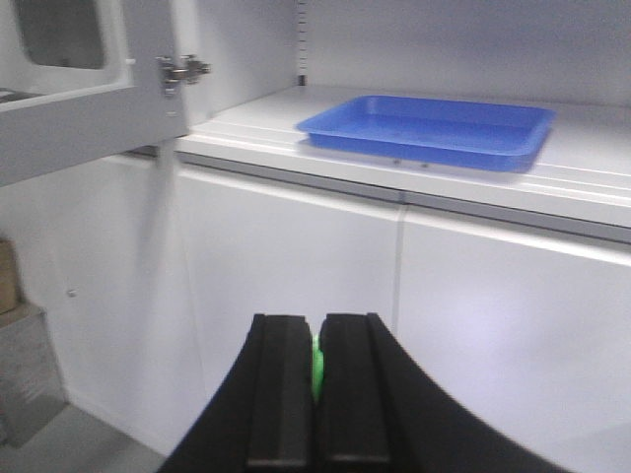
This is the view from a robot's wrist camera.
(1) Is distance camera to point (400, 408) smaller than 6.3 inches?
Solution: Yes
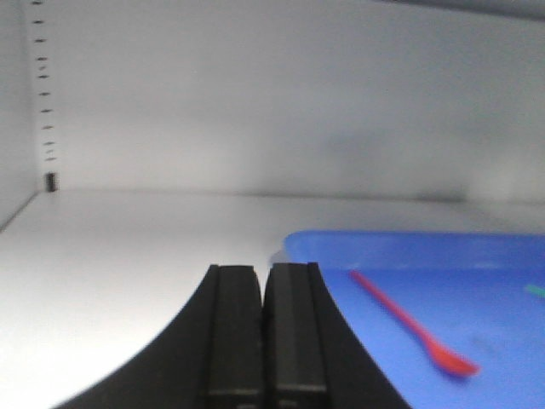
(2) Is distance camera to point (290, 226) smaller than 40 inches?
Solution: Yes
